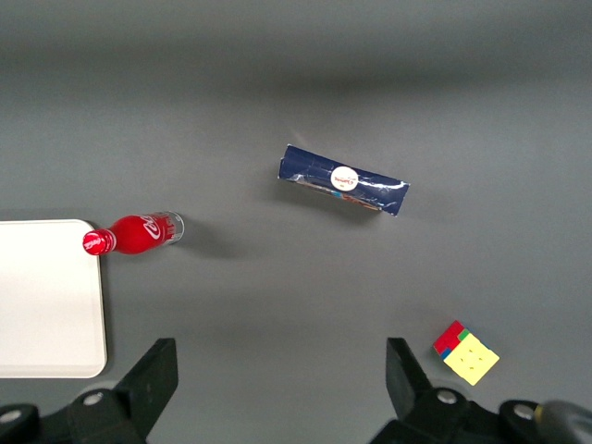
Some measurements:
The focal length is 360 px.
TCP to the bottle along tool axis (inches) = 11.6
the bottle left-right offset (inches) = 7.9 left
